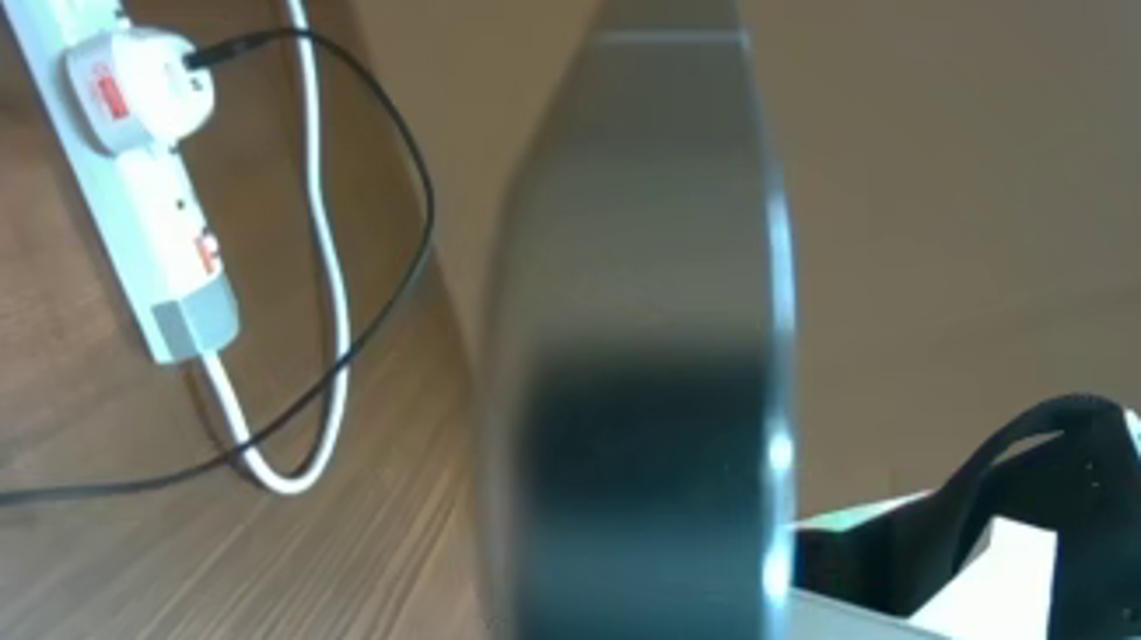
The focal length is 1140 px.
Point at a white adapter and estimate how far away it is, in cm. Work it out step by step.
Location: (124, 96)
Edges: (68, 153), (213, 91)
Apparent size = √((213 - 68)² + (153 - 91)²) = 158 px
True size ≈ 6.9 cm
Distance = focal length × true size / apparent size = 1140 × 6.9 / 158 = 49.8 cm
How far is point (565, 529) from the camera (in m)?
0.050
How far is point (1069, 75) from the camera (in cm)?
86.9
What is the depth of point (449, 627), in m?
0.833
